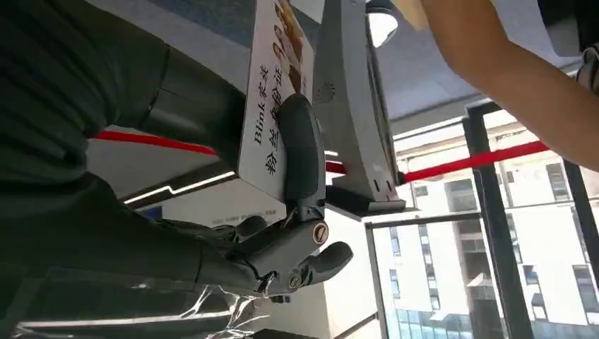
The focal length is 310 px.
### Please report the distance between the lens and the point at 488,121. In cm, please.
329.6 cm.

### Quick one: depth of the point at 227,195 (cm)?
408.7 cm.

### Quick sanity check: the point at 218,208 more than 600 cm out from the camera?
No.

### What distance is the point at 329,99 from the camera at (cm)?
127.3 cm.

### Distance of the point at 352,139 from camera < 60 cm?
No.

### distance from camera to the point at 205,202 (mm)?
4378 mm.

